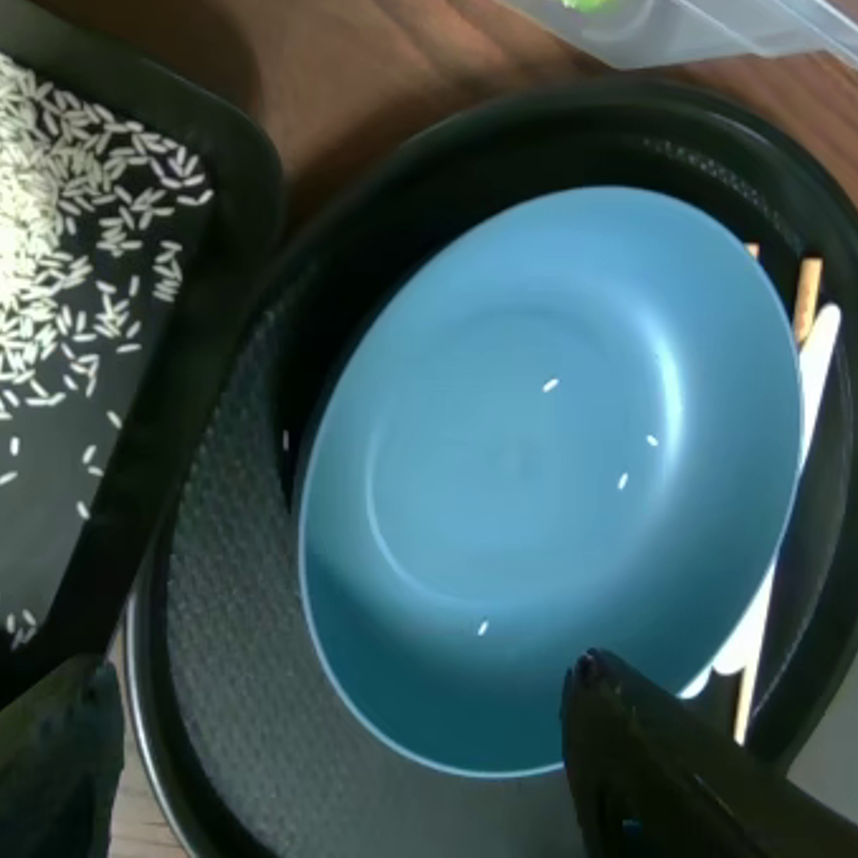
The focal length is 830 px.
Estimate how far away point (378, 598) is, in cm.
29.5
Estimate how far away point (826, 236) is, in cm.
34.3
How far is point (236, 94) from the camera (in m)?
0.246
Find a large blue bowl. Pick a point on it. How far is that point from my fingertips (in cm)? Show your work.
Where the fingertips would meet: at (336, 696), depth ≈ 9.5 cm
Large blue bowl: at (550, 479), depth ≈ 32.2 cm
Ahead = object depth - fingertip depth = 32.2 - 9.5 = 22.7 cm
Right of the fingertips ≈ 8.1 cm
Down from the fingertips ≈ -0.5 cm
Straight-line distance = sqrt(ahead^2 + right^2 + down^2) = sqrt(22.7^2 + 8.1^2 + (-0.5)^2) = 24.1 cm
